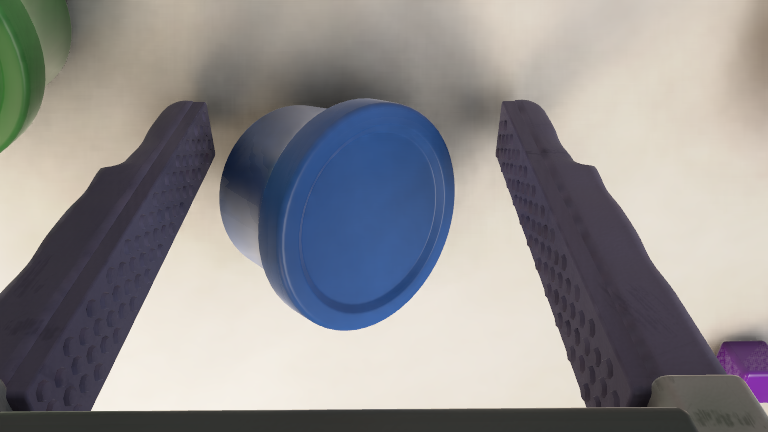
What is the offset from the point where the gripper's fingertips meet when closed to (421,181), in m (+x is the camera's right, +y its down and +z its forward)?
(0.018, 0.016, -0.012)

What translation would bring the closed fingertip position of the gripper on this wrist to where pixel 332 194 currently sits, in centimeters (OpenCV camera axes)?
(-0.4, 2.0, -3.2)

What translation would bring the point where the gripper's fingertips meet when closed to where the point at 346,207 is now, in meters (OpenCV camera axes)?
(-0.001, 0.023, -0.028)

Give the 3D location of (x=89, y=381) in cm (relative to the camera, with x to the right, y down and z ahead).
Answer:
(-4.7, 2.7, 9.4)

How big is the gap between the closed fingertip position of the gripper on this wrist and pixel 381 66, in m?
0.02

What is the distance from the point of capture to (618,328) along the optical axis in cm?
8.9

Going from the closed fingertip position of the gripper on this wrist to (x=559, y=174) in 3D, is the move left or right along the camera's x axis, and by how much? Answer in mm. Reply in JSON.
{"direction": "right", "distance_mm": 46}

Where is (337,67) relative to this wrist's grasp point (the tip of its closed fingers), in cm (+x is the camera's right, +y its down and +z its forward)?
(-0.5, -1.8, 0.1)

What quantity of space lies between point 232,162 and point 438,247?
2.37 inches

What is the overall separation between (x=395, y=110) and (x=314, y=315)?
0.171ft

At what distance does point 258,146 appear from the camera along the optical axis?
0.15 metres

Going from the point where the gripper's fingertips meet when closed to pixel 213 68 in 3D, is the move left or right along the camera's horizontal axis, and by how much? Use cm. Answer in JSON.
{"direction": "left", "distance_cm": 4.0}

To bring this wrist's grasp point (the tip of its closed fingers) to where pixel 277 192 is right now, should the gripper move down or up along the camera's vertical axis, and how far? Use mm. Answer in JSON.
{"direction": "down", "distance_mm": 20}

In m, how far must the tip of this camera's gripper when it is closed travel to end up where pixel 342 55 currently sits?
0.02

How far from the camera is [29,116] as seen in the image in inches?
5.36

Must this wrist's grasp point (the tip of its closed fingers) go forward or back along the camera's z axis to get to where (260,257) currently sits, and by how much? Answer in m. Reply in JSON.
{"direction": "back", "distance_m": 0.020}

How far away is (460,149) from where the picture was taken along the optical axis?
0.601 feet

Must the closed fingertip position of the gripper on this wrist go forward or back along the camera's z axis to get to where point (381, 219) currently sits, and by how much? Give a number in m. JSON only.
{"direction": "back", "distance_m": 0.018}

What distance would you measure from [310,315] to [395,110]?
2.06 inches

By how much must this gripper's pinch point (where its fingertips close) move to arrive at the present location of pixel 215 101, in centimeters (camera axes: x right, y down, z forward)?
(-4.1, -0.9, 0.6)
